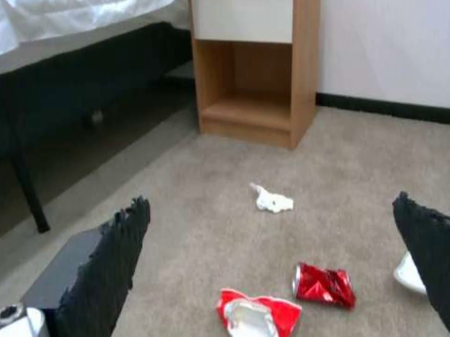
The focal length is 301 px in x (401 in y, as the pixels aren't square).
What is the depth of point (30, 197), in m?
0.765
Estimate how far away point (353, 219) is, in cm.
78.4
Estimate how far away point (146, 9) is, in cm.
87.4
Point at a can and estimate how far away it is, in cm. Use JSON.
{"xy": [325, 285], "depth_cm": 58.1}
